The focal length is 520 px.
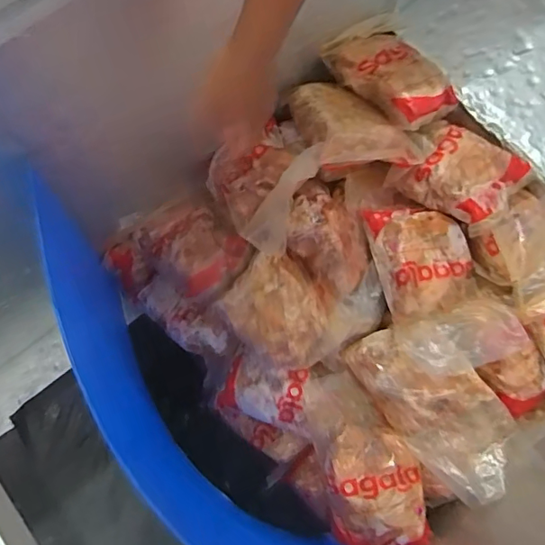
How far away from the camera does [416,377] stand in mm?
846

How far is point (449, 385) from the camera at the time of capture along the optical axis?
842mm

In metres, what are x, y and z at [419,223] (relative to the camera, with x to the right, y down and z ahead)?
(0.243, -0.081, 0.870)

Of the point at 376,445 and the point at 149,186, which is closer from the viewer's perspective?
the point at 376,445

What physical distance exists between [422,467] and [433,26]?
763 millimetres

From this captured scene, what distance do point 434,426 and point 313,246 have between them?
34.6cm

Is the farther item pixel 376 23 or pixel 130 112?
pixel 130 112

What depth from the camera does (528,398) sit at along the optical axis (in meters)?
0.847

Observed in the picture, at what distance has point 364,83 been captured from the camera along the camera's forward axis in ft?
2.896

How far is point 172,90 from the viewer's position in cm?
94.1

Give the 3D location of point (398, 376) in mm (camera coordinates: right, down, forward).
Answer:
(203, 168, 847)

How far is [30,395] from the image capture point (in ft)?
3.296

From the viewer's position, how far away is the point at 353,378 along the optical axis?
0.877 metres

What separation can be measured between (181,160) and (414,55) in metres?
0.455

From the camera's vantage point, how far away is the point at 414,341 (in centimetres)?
83.4

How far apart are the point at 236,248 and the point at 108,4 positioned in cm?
48.3

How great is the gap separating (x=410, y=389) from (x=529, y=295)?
0.239m

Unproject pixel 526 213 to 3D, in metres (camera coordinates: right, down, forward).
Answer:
(0.435, -0.102, 0.911)

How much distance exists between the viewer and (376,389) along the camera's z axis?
878 mm

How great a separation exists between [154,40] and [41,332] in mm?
602
